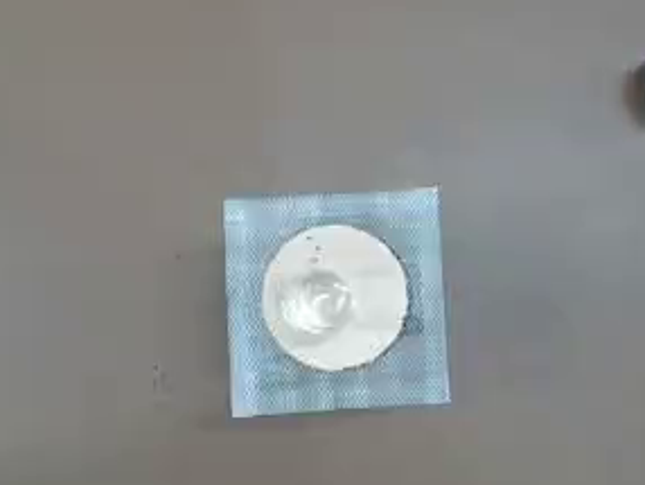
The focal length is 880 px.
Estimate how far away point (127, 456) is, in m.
0.64
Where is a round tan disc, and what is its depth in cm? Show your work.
Location: (337, 287)
Endpoints: (262, 298), (407, 298)
Apparent span = 407 − 262 = 145 px
Actual span ≈ 8.3 cm
Distance from the camera = focal length × actual span ÷ apparent span = 880 × 8.3 ÷ 145 = 50.4 cm
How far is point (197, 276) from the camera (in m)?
0.63
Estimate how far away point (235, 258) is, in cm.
51.0
